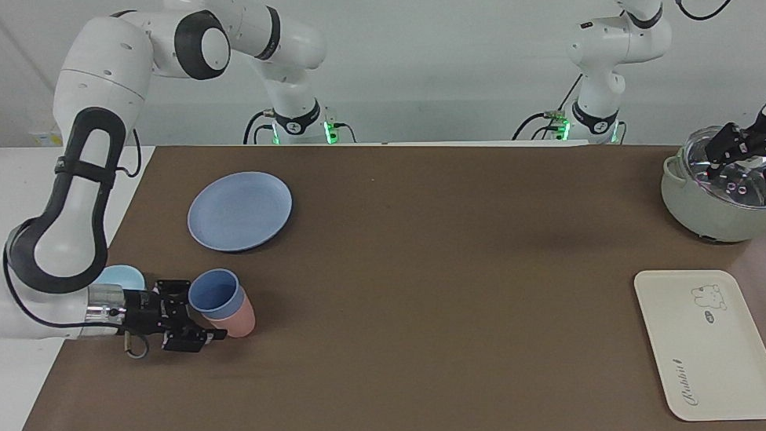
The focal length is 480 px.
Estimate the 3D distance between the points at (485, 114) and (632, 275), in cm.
112.6
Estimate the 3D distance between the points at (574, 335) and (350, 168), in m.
0.664
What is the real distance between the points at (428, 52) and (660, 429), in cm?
140.1
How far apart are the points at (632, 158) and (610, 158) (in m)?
0.059
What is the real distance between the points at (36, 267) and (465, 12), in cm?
140.1
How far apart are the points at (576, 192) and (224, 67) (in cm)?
79.7
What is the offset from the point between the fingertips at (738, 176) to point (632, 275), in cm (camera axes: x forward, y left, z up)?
26.4, 6.7, -17.7
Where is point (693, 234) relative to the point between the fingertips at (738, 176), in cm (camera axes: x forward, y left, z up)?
32.3, -9.3, -8.8
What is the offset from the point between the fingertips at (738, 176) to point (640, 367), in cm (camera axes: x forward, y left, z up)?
15.1, 9.5, -34.2
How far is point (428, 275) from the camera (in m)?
1.021
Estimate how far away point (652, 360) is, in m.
0.914
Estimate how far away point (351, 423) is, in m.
0.844
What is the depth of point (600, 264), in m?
1.046
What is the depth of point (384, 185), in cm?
116.7
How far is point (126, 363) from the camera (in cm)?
89.8
